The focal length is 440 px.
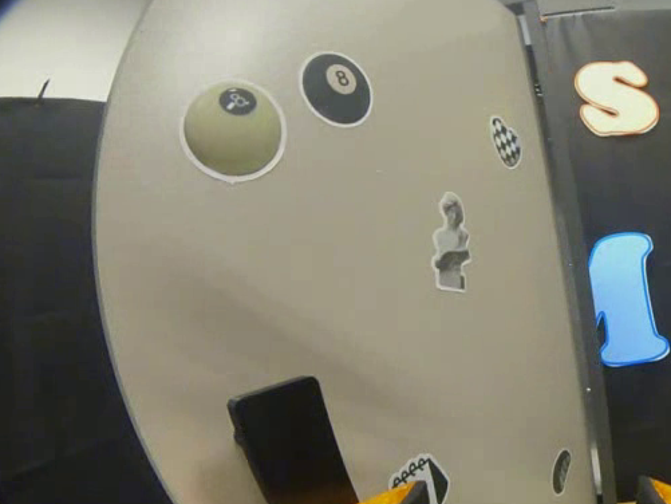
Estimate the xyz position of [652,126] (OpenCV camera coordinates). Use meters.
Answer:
(0.639, -0.344, 0.707)

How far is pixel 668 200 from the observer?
670mm

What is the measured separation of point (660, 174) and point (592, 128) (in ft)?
0.616

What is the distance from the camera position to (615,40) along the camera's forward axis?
0.766m

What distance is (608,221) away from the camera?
72.4cm

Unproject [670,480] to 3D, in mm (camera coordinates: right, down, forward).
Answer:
(664, 563, 576)

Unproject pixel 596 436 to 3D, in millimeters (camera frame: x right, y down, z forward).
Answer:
(244, 209, 326)

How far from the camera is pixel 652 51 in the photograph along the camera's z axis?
0.726 m

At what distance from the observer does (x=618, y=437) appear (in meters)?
0.652

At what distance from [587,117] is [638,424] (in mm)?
766

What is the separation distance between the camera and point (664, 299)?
0.648m

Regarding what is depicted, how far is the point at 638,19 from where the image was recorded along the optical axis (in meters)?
0.746

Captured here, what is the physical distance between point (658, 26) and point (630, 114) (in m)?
0.354

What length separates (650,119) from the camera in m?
0.707

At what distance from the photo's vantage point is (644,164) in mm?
706
